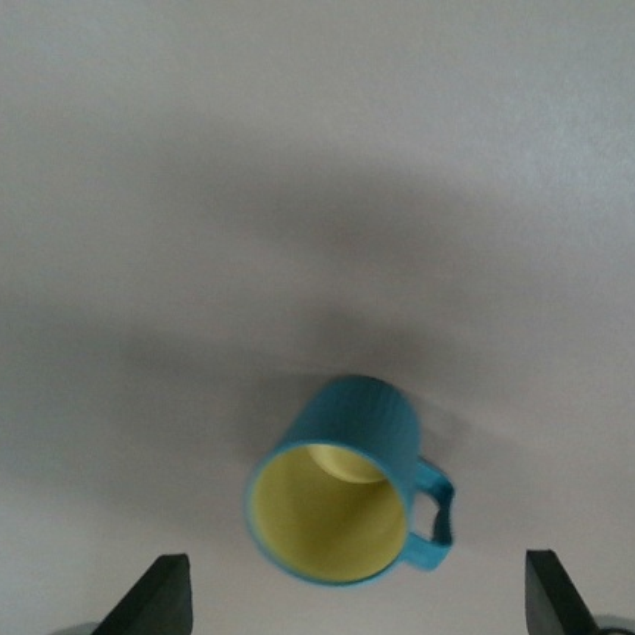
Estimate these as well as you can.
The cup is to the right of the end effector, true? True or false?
false

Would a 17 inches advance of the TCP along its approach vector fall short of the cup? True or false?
false

